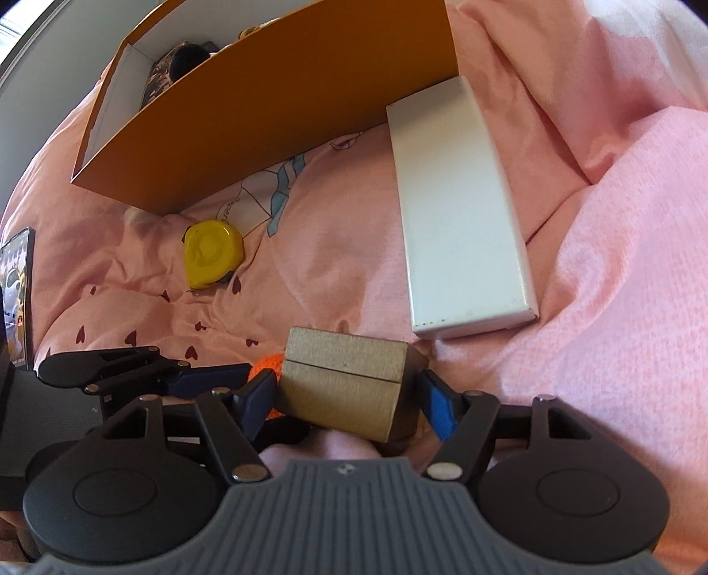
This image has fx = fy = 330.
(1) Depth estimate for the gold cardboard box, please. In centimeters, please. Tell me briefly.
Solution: From where the picture was taken, the gold cardboard box is about 12.2 centimetres away.
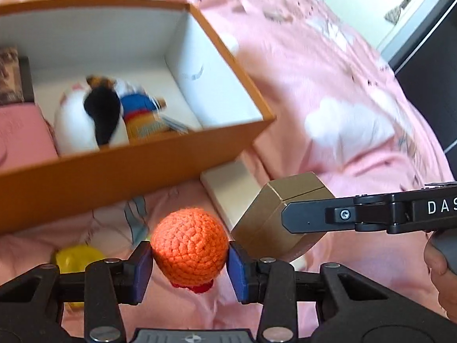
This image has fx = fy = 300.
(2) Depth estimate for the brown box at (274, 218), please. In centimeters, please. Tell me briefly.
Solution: From where the picture was taken, the brown box at (274, 218) is about 18.3 centimetres away.
